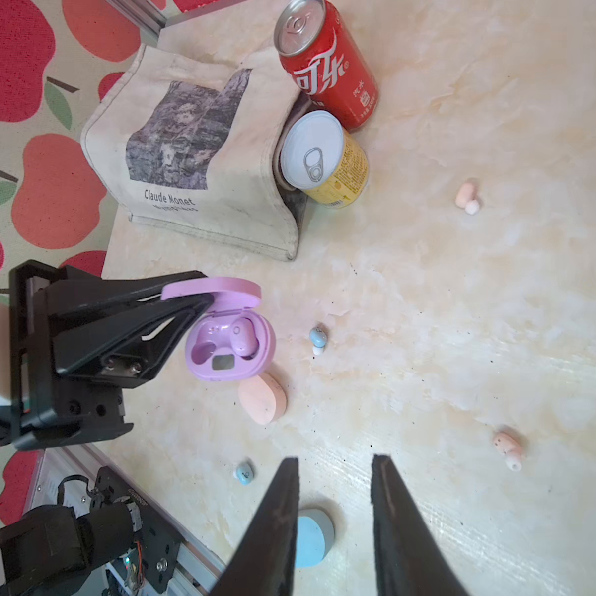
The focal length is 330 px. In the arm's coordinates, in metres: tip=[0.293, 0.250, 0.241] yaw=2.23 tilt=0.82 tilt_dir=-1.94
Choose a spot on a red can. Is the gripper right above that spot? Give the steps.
Red can: pixel (330, 68)
Spot straight below the gripper: (461, 401)
Error right in the image ≈ -0.077 m
Error up in the image ≈ 0.272 m
Image right, in the arm's axes = (cos(yaw), sin(yaw)) = (cos(2.23), sin(2.23)) = (-0.612, 0.790)
Image up, in the arm's axes = (-sin(yaw), cos(yaw)) = (-0.790, -0.612)
Move = error right × image right + error up × image up = -0.077 × (-0.612, 0.790) + 0.272 × (-0.790, -0.612) = (-0.168, -0.227) m
New position = tip + move = (0.293, 0.250) + (-0.168, -0.227) = (0.125, 0.023) m
Distance to move = √((-0.168)² + (-0.227)²) = 0.282 m
Lined up (within 0.02 m)? 0.282 ≥ 0.02, so no
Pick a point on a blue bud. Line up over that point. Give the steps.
Blue bud: pixel (317, 338)
Spot straight below the gripper: (461, 401)
Error right in the image ≈ -0.139 m
Error up in the image ≈ 0.054 m
Image right, in the arm's axes = (cos(yaw), sin(yaw)) = (cos(2.23), sin(2.23)) = (-0.612, 0.790)
Image up, in the arm's axes = (-sin(yaw), cos(yaw)) = (-0.790, -0.612)
Move = error right × image right + error up × image up = -0.139 × (-0.612, 0.790) + 0.054 × (-0.790, -0.612) = (0.042, -0.143) m
New position = tip + move = (0.293, 0.250) + (0.042, -0.143) = (0.335, 0.107) m
Distance to move = √(0.042² + (-0.143)²) = 0.149 m
Lined up before the move (within 0.02 m)? 0.149 ≥ 0.02, so no
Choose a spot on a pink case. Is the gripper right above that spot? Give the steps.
Pink case: pixel (262, 398)
Spot straight below the gripper: (461, 401)
Error right in the image ≈ -0.203 m
Error up in the image ≈ -0.006 m
Image right, in the arm's axes = (cos(yaw), sin(yaw)) = (cos(2.23), sin(2.23)) = (-0.612, 0.790)
Image up, in the arm's axes = (-sin(yaw), cos(yaw)) = (-0.790, -0.612)
Move = error right × image right + error up × image up = -0.203 × (-0.612, 0.790) + (-0.006) × (-0.790, -0.612) = (0.129, -0.157) m
New position = tip + move = (0.293, 0.250) + (0.129, -0.157) = (0.422, 0.093) m
Distance to move = √(0.129² + (-0.157)²) = 0.203 m
Lined up (within 0.02 m)? 0.203 ≥ 0.02, so no
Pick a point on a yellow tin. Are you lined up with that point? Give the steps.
Yellow tin: pixel (325, 160)
Spot straight below the gripper: (461, 401)
Error right in the image ≈ -0.100 m
Error up in the image ≈ 0.212 m
Image right, in the arm's axes = (cos(yaw), sin(yaw)) = (cos(2.23), sin(2.23)) = (-0.612, 0.790)
Image up, in the arm's axes = (-sin(yaw), cos(yaw)) = (-0.790, -0.612)
Move = error right × image right + error up × image up = -0.100 × (-0.612, 0.790) + 0.212 × (-0.790, -0.612) = (-0.106, -0.209) m
New position = tip + move = (0.293, 0.250) + (-0.106, -0.209) = (0.187, 0.041) m
Distance to move = √((-0.106)² + (-0.209)²) = 0.234 m
Lined up (within 0.02 m)? 0.234 ≥ 0.02, so no
